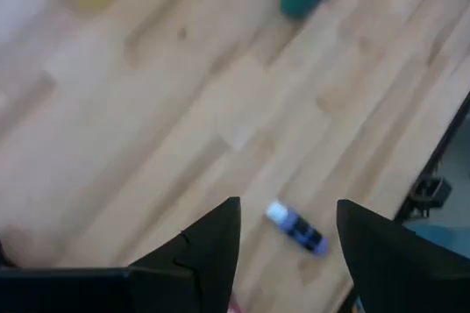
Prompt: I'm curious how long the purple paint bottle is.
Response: approximately 0.106 m

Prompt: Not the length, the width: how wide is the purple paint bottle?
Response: approximately 0.031 m

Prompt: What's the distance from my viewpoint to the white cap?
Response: approximately 0.403 m

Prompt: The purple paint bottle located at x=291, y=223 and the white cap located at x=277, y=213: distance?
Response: approximately 0.024 m

